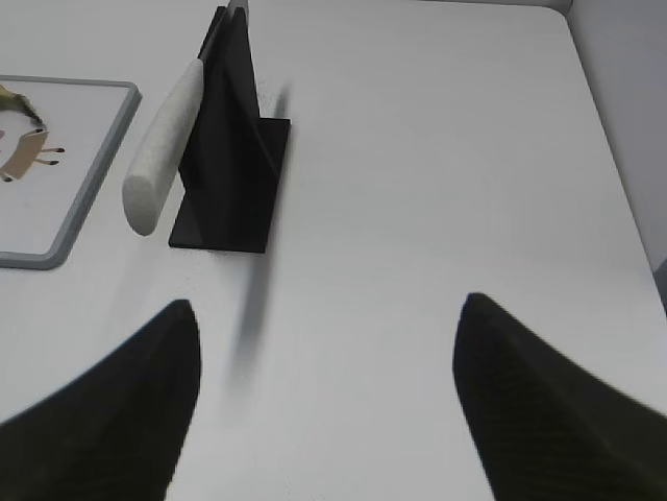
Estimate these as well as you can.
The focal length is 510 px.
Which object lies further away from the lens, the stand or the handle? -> stand
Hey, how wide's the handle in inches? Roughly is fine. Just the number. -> 1
